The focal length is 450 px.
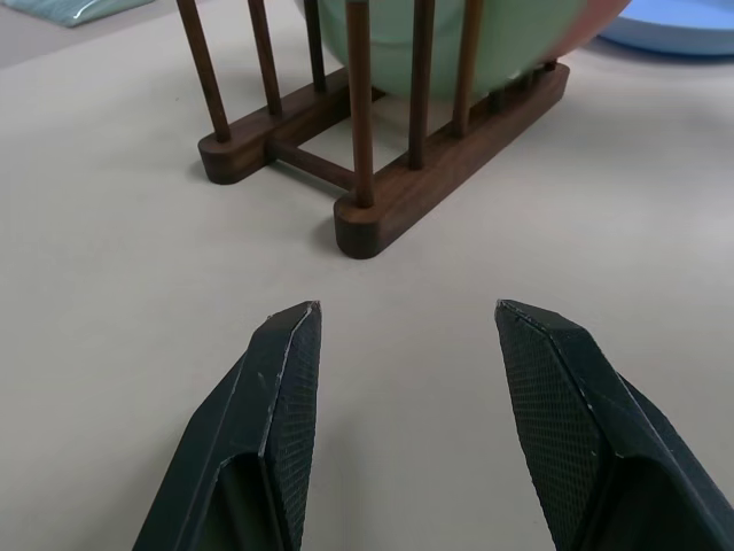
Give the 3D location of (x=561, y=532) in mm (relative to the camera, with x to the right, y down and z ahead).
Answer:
(31, 41, 71)

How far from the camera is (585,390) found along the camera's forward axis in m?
0.066

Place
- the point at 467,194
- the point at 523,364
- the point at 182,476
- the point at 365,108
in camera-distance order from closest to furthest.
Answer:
the point at 182,476 < the point at 523,364 < the point at 365,108 < the point at 467,194

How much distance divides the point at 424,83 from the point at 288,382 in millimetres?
156

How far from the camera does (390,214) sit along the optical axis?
19.7cm

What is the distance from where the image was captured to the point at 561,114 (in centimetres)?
29.2

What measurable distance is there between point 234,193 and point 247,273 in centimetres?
6.5

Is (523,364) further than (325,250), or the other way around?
(325,250)

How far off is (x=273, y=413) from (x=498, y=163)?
0.224 meters

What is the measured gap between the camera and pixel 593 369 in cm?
7.0

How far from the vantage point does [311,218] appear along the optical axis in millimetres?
222

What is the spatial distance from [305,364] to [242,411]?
0.021 m

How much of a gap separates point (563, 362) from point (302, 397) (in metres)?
0.044

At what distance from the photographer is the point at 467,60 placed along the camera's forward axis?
0.674ft

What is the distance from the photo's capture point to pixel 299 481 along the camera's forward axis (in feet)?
0.246

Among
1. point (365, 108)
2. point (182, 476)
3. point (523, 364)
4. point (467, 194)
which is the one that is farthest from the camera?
point (467, 194)

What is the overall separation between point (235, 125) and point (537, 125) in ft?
0.603

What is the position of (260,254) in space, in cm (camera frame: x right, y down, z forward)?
(-4.9, -1.1, 20.5)

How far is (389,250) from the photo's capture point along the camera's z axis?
205mm

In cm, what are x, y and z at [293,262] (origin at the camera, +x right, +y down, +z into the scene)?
(-3.3, -0.7, 20.1)

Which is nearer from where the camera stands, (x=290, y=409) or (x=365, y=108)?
(x=290, y=409)

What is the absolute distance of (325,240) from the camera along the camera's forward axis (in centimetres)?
21.1

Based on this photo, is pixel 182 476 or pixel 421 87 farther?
pixel 421 87
